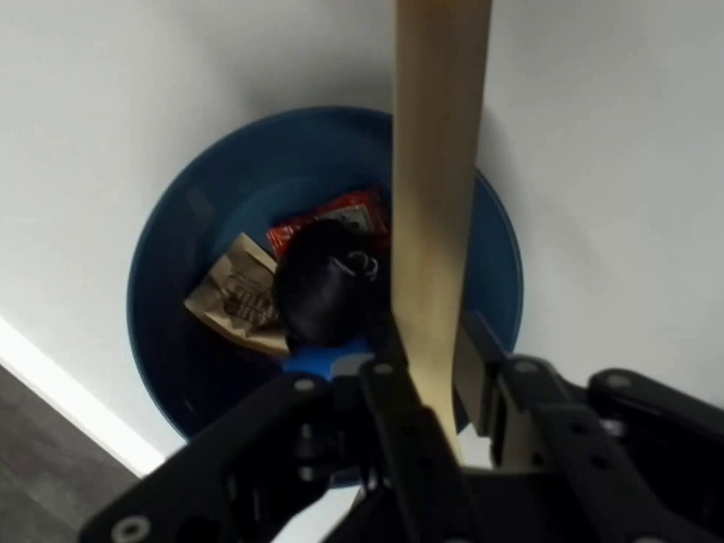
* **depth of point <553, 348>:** 13.0 inches
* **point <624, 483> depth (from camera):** 3.4 inches
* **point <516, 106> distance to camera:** 11.4 inches
